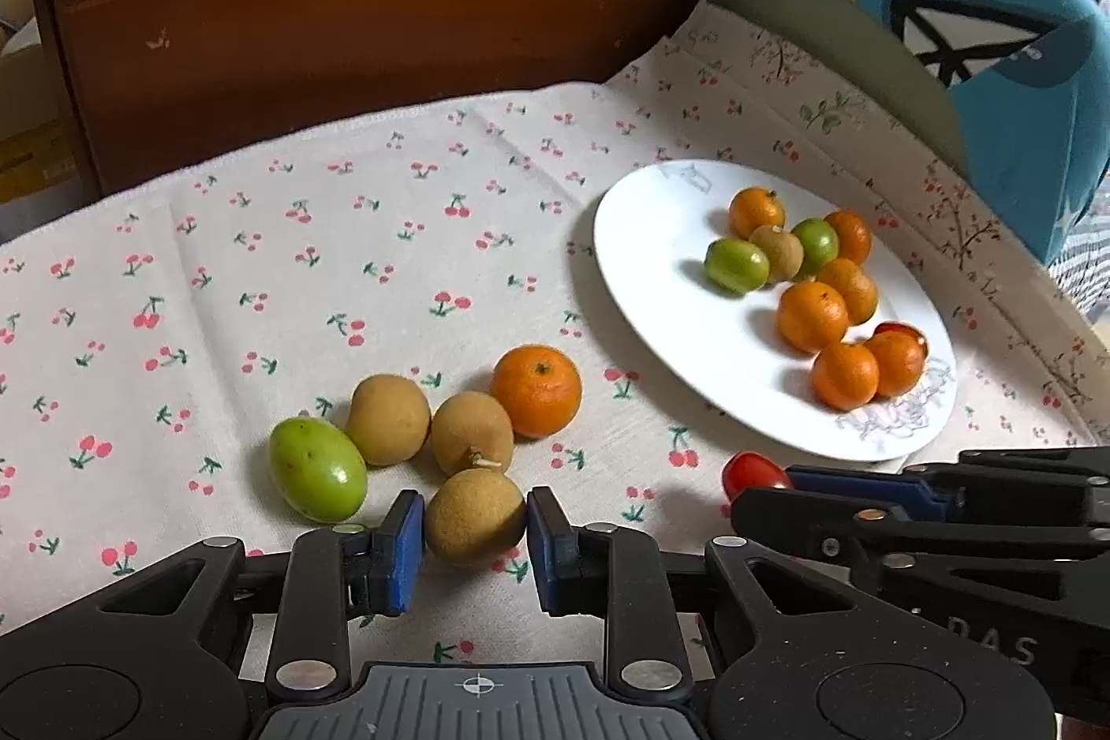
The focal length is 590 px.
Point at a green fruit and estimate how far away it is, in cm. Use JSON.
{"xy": [314, 462], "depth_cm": 16.5}
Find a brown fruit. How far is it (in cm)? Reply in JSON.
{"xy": [472, 434], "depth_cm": 17.9}
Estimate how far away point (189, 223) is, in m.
0.258
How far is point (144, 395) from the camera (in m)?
0.197
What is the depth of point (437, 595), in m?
0.166
